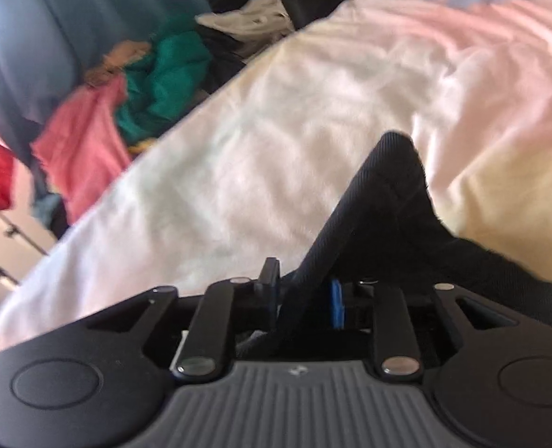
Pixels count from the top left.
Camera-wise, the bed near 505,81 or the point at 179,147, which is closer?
The bed near 505,81, I think.
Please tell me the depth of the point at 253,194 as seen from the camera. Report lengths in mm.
It's about 250 mm away.
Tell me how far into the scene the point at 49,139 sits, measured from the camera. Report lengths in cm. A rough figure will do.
90 cm, roughly.
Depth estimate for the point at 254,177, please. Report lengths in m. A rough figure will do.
Roughly 0.26 m.
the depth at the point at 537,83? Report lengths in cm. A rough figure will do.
About 19 cm.
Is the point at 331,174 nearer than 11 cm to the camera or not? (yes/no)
No.
